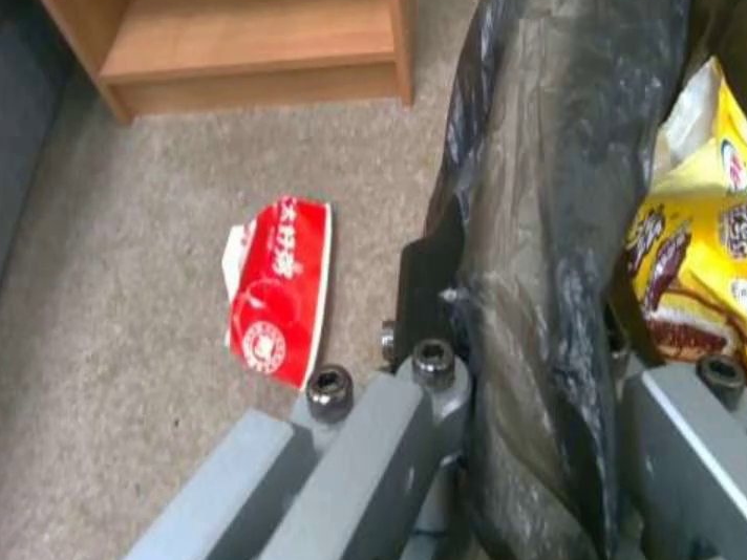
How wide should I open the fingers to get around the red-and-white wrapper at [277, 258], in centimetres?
The red-and-white wrapper at [277, 258]: about 10.0cm.
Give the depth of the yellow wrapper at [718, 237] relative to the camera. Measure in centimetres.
The depth is 23.2cm.
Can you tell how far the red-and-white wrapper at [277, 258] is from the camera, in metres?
Its depth is about 0.545m.
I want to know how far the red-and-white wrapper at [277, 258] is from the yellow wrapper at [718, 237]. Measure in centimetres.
~42.1cm
